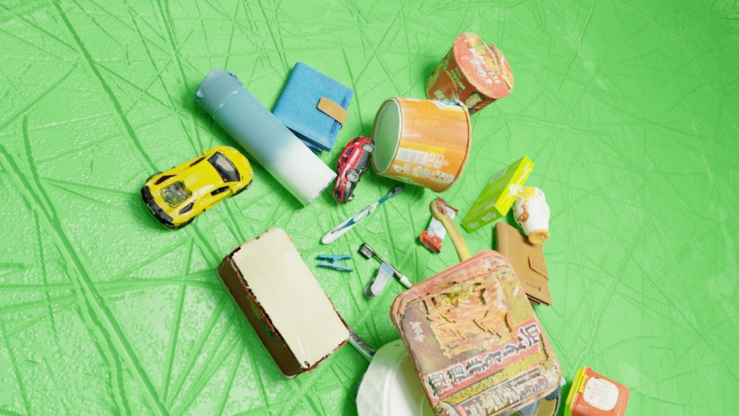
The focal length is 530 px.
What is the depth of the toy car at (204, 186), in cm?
66.5
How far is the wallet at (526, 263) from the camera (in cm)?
90.5
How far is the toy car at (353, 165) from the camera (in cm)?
79.2
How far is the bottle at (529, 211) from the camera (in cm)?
94.2
